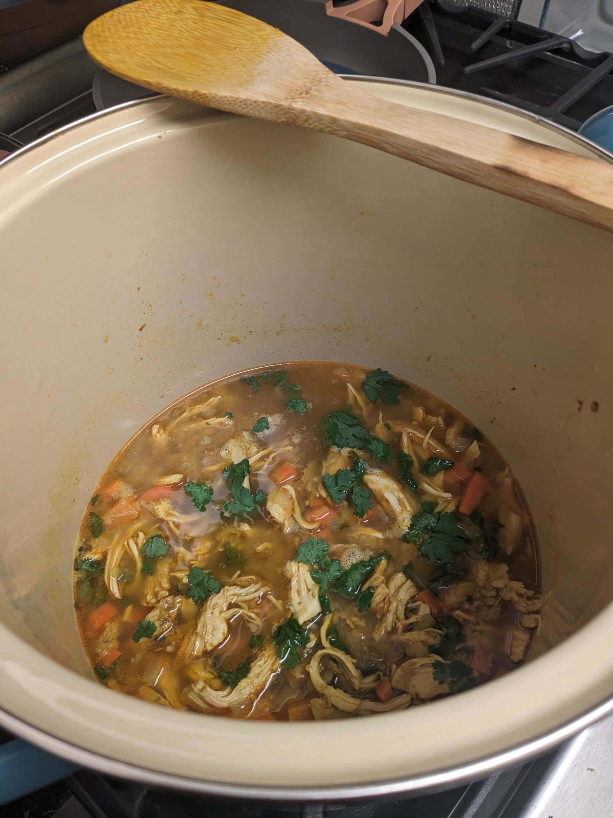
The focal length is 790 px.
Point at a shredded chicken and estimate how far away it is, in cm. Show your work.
Position in the image: (241, 690)
Edges: (195, 707), (278, 663)
Size in the image = sqrt((278 - 195)**2 + (707 - 663)**2) = 94 px
True size ~ 4.3 cm
Distance = focal length * true size / size in the image = 790 * 4.3 / 94 = 36.1 cm
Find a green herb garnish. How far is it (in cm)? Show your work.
Position in the image: (289, 642)
Edges: (288, 669), (290, 617)
Size in the image = sqrt((290 - 288)**2 + (669 - 617)**2) = 52 px
True size ~ 2.5 cm
Distance = focal length * true size / size in the image = 790 * 2.5 / 52 = 38.0 cm
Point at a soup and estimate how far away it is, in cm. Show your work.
Position in the image: (306, 551)
Edges: (74, 564), (535, 538)
Size in the image = sqrt((535 - 74)**2 + (564 - 538)**2) = 462 px
True size ~ 24.1 cm
Distance = focal length * true size / size in the image = 790 * 24.1 / 462 = 41.2 cm
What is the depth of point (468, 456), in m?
0.45
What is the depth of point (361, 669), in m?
0.37
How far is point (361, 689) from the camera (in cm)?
36.4
